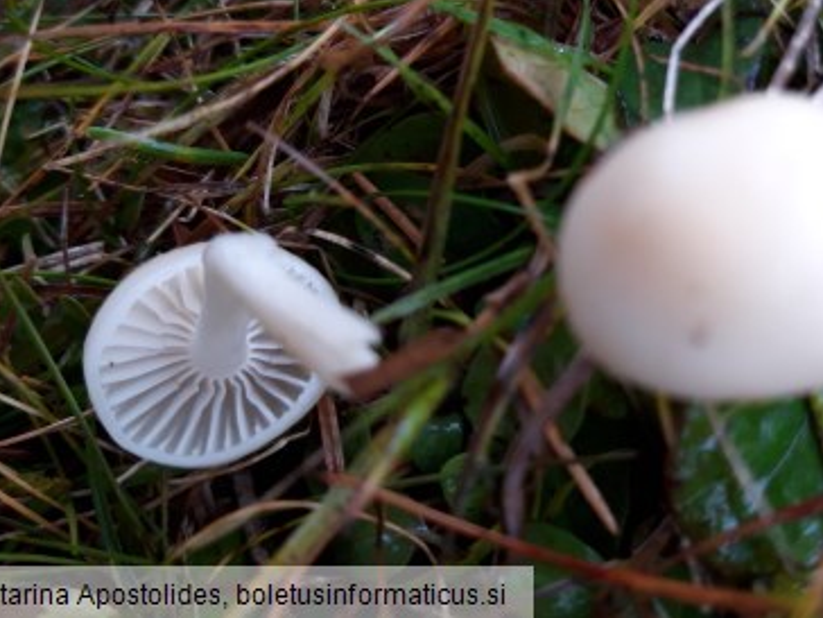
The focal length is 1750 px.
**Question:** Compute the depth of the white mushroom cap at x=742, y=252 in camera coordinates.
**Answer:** That's 11.7 cm.

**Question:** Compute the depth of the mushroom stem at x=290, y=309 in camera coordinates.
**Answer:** That's 14.4 cm.

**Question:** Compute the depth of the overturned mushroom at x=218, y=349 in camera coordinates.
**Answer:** That's 16.5 cm.

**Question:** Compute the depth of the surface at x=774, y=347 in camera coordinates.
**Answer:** That's 11.8 cm.

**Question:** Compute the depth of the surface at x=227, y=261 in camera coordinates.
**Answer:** That's 14.9 cm.

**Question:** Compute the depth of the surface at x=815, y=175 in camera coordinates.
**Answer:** That's 11.9 cm.

